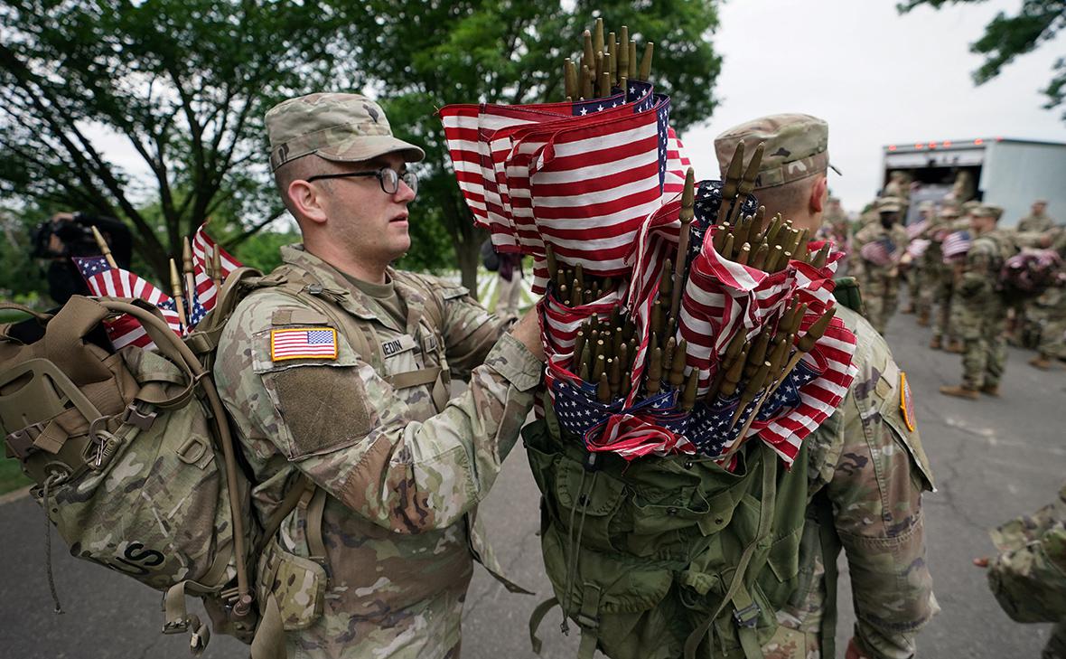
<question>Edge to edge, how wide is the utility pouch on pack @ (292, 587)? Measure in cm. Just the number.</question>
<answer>12.0</answer>
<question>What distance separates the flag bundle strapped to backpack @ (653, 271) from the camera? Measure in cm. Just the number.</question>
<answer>93.5</answer>
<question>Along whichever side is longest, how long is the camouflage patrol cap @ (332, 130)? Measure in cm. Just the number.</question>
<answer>29.6</answer>
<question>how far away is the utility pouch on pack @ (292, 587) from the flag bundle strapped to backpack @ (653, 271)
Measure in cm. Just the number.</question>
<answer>78.2</answer>
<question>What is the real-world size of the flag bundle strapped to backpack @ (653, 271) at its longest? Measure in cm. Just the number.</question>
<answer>63.5</answer>
